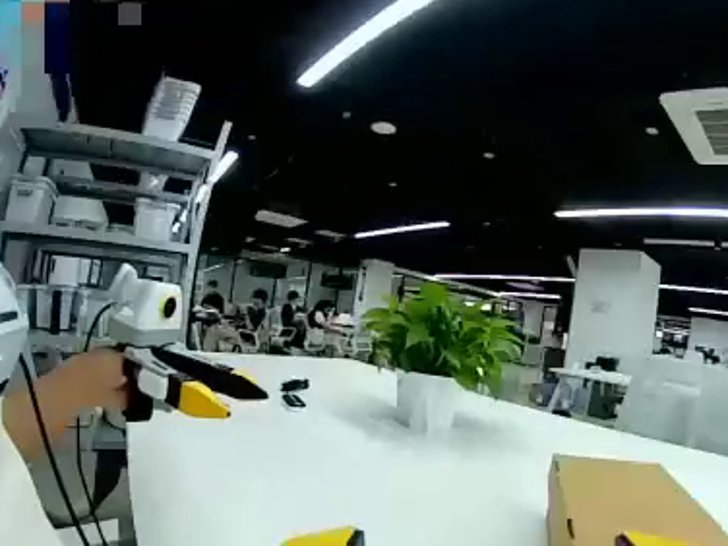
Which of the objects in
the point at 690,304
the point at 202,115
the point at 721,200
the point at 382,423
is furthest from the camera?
the point at 690,304

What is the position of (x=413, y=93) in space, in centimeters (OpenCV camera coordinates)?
(29.4, -138.4, 291.5)

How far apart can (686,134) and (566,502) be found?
2.707 metres

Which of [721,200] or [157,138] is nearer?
[157,138]

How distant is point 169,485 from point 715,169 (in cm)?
368.1

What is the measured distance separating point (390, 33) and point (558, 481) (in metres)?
2.601

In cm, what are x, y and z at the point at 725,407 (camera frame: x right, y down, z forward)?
(99.2, 34.2, 75.7)

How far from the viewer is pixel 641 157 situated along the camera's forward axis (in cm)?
265.9

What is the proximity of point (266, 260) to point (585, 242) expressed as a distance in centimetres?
456.0

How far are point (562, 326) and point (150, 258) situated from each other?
456.0cm

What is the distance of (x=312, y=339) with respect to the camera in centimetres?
549.2

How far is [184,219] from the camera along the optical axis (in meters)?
2.472

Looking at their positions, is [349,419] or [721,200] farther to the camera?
[721,200]

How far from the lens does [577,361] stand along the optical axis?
4381mm

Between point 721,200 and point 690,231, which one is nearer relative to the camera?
point 721,200

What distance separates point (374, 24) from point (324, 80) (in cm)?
92.2

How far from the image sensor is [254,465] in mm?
552

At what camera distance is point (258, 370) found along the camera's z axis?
1.432 metres

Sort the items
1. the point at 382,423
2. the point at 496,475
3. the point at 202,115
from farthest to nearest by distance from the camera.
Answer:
the point at 202,115 → the point at 382,423 → the point at 496,475

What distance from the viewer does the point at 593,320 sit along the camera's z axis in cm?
441.6

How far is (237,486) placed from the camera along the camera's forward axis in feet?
1.546

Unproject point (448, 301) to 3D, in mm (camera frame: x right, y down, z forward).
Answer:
(184, 61, 878)

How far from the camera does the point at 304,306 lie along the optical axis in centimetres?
582.2
